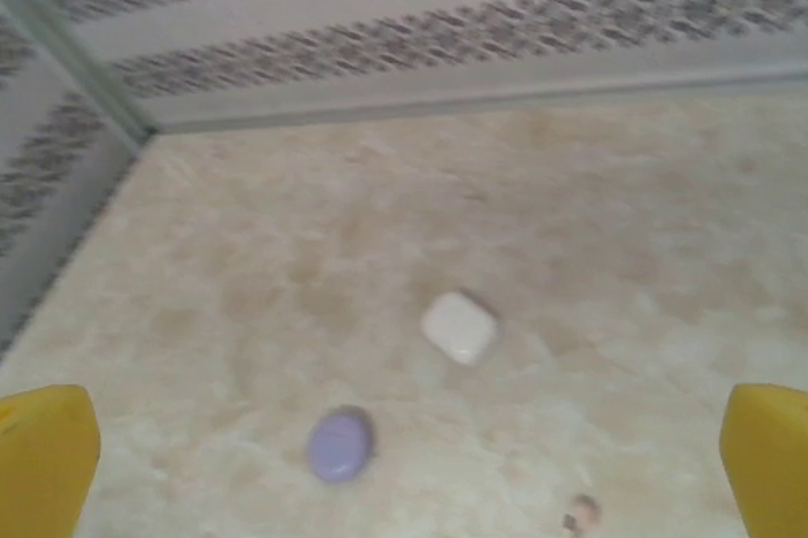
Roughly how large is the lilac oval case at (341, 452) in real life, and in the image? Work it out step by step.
Real span ≈ 4.9 cm
Opposite edges: (333, 412), (347, 480)
Span in the image = √((347 − 333)² + (480 − 412)²) = 69 px
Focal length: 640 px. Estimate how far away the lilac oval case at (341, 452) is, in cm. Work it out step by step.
Depth = focal length × real span / span in the image = 640 × 4.9 / 69 = 45.4 cm
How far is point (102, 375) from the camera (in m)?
0.625
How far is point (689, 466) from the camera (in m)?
0.388
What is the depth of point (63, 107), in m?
0.846
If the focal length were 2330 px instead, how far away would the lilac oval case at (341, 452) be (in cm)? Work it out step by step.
Depth = focal length × real span / span in the image = 2330 × 4.9 / 69 = 165.5 cm
